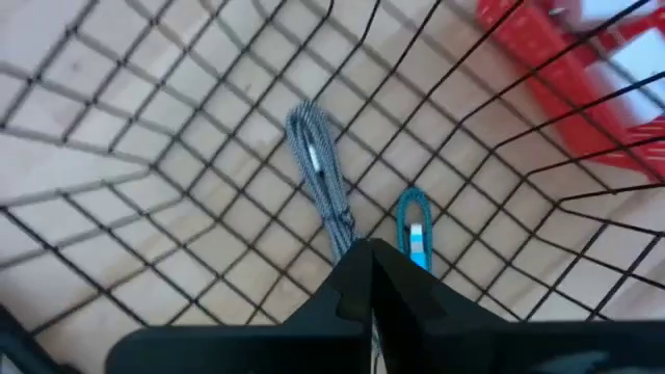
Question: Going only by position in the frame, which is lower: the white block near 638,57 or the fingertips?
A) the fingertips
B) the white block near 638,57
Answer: A) the fingertips

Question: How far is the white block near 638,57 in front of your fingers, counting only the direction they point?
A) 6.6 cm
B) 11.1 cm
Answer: B) 11.1 cm

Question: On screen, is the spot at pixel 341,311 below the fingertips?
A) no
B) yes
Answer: B) yes

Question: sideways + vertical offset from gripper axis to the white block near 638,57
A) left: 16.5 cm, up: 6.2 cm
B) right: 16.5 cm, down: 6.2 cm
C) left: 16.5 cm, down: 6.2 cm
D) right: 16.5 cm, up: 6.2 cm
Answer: D) right: 16.5 cm, up: 6.2 cm

